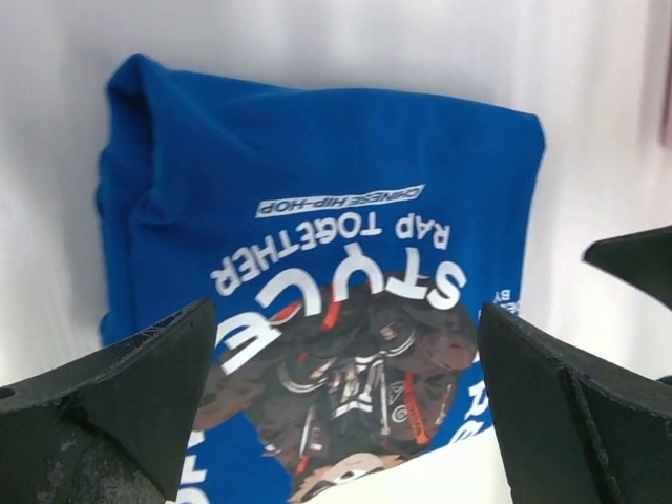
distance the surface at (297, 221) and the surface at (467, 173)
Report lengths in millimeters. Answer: 120 millimeters
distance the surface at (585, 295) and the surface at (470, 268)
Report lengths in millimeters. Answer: 232 millimeters
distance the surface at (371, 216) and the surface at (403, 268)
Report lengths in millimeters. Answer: 37 millimeters
